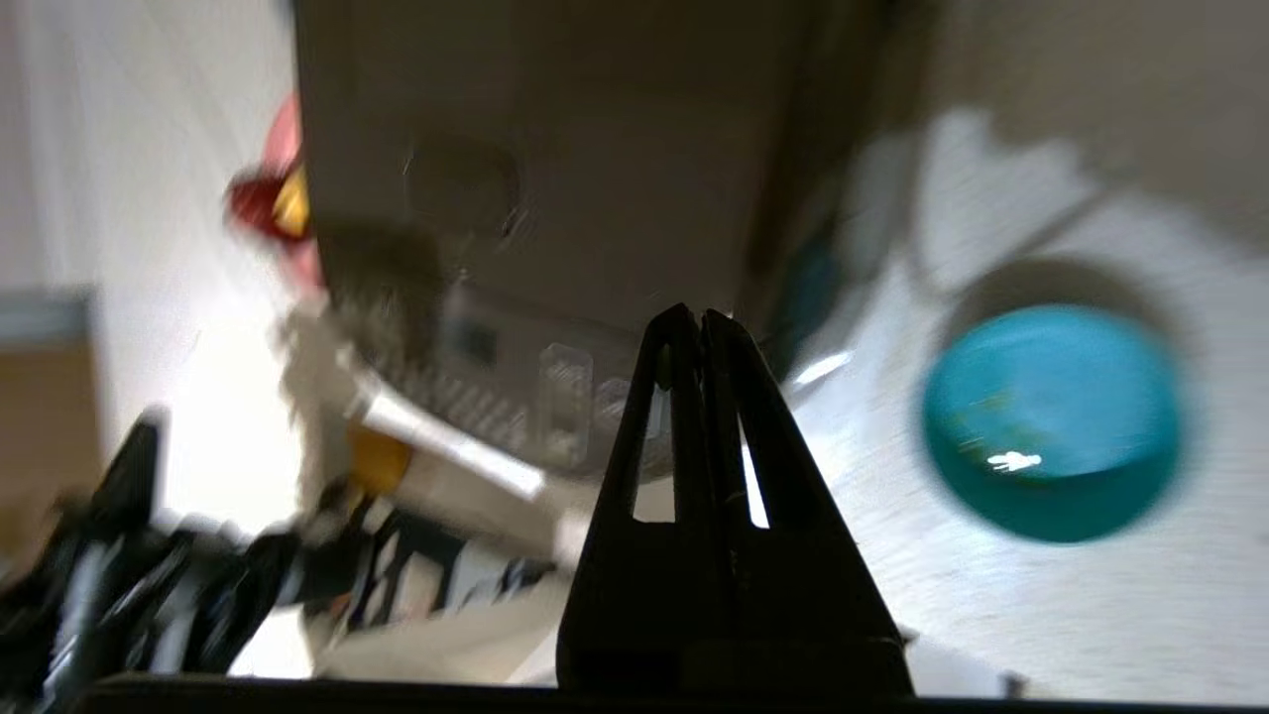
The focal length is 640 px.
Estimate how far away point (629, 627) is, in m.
0.07
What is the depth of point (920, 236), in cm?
34.8
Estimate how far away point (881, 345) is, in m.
0.37
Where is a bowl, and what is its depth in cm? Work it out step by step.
Location: (1053, 421)
Edges: (1051, 305), (1051, 542)
Apparent size = 542 − 305 = 237 px
Actual size ≈ 11.7 cm
Distance = focal length × actual size / apparent size = 640 × 11.7 / 237 = 31.6 cm
